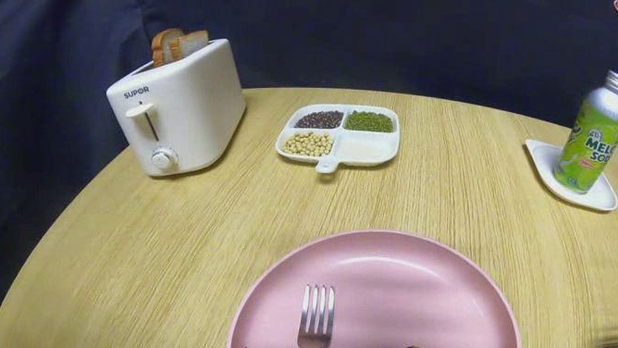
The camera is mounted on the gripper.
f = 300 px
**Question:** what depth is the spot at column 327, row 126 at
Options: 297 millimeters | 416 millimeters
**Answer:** 416 millimeters

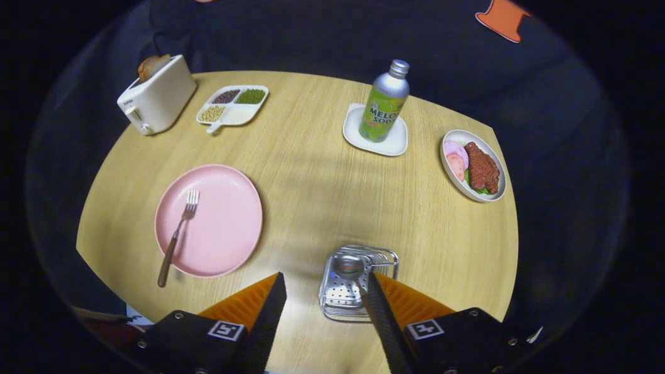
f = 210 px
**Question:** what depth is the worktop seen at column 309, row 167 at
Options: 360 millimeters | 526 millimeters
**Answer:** 360 millimeters

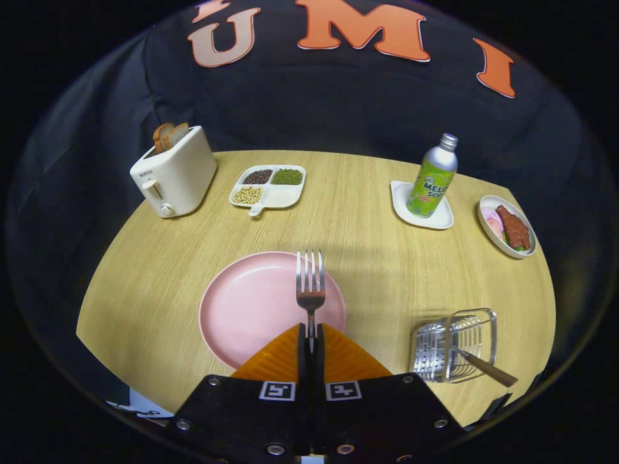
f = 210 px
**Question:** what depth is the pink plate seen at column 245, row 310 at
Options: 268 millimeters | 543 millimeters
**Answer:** 268 millimeters

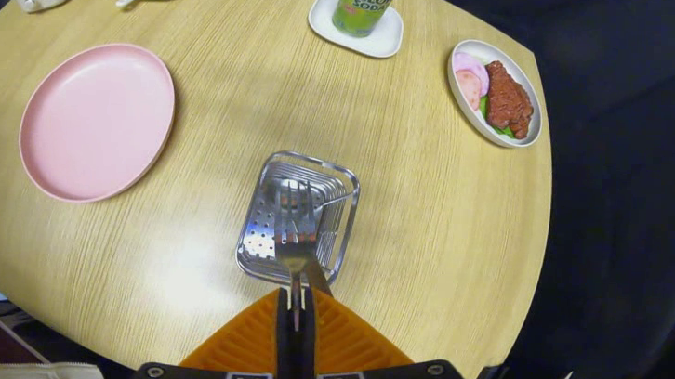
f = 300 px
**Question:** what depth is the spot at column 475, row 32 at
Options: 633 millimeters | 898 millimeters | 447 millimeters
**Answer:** 447 millimeters

